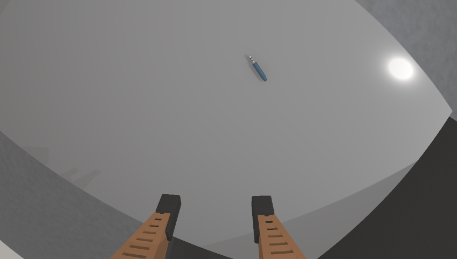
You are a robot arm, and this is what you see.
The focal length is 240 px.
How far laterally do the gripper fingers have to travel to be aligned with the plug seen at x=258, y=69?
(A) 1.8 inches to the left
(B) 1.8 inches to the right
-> B
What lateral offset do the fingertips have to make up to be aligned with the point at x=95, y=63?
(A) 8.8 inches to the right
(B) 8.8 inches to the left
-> B
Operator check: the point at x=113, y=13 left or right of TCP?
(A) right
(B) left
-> B
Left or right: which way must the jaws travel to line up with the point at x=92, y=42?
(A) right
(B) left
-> B
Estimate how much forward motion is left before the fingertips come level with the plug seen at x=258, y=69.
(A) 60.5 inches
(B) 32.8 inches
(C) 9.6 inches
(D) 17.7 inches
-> C
